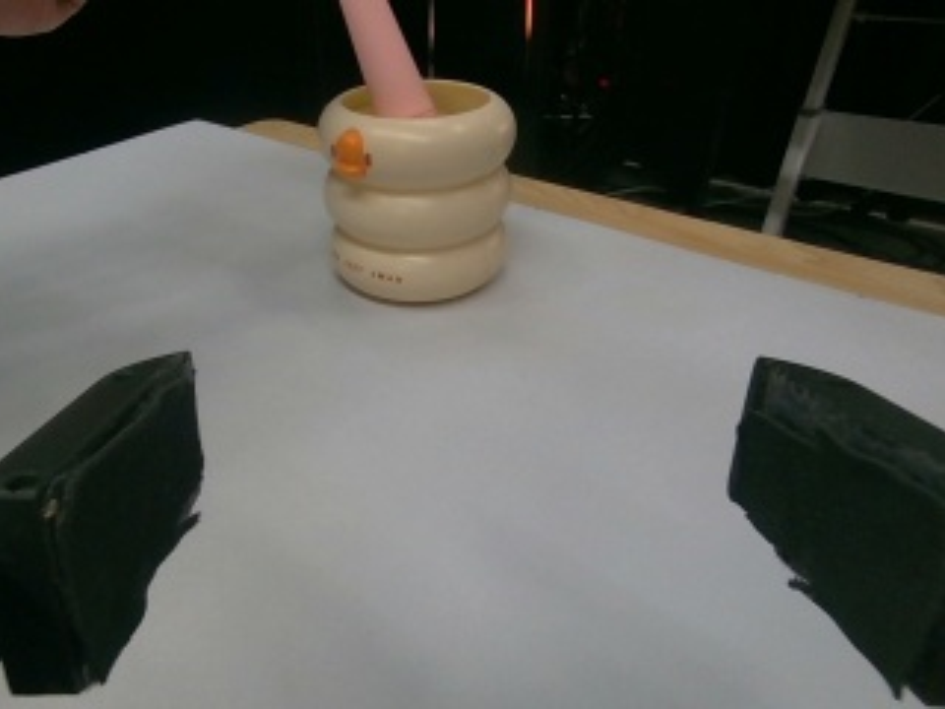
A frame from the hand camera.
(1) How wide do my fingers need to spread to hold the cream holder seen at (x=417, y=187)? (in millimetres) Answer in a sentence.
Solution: The span of the cream holder seen at (x=417, y=187) from edge to edge is 95 mm.
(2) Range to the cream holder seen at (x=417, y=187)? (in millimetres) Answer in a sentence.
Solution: Seen from the camera, the cream holder seen at (x=417, y=187) lies at a depth of 309 mm.
